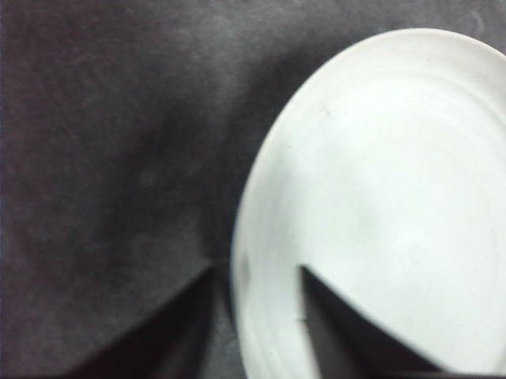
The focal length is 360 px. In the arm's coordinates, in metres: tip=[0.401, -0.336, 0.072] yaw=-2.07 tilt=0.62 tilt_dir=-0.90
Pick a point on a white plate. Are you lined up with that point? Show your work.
White plate: pixel (376, 185)
Spot straight below the gripper: (245, 274)
Gap right in the image ≈ 0.070 m
Gap up in the image ≈ 0.043 m
Image right, in the arm's axes = (cos(yaw), sin(yaw)) = (cos(-2.07), sin(-2.07)) = (-0.479, -0.878)
Image up, in the arm's axes = (-sin(yaw), cos(yaw)) = (0.878, -0.479)
Move = gap right × image right + gap up × image up = 0.070 × (-0.479, -0.878) + 0.043 × (0.878, -0.479) = (0.004, -0.082) m
New position = tip + move = (0.401, -0.336) + (0.004, -0.082) = (0.405, -0.418) m
Distance to move = √(0.004² + (-0.082)²) = 0.082 m
Lined up (within 0.02 m)? 0.082 ≥ 0.02, so no
